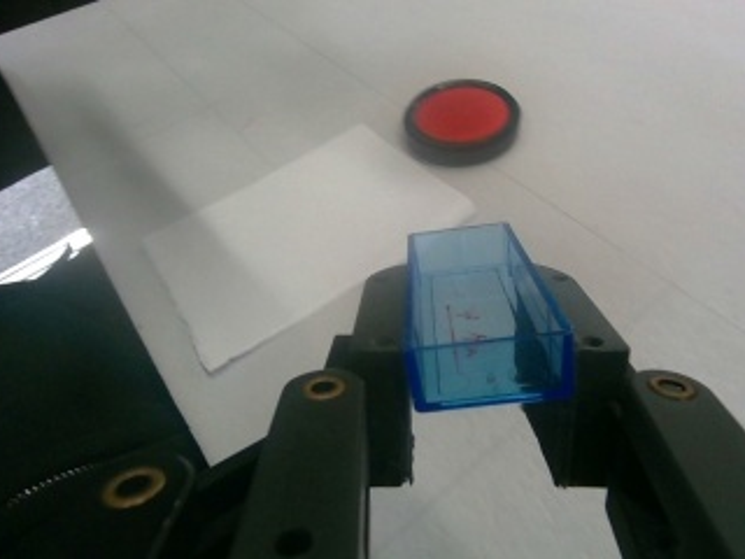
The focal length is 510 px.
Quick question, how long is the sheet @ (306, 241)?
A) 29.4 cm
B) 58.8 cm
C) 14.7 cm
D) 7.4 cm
C
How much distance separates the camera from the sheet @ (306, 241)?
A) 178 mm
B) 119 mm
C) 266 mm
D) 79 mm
C
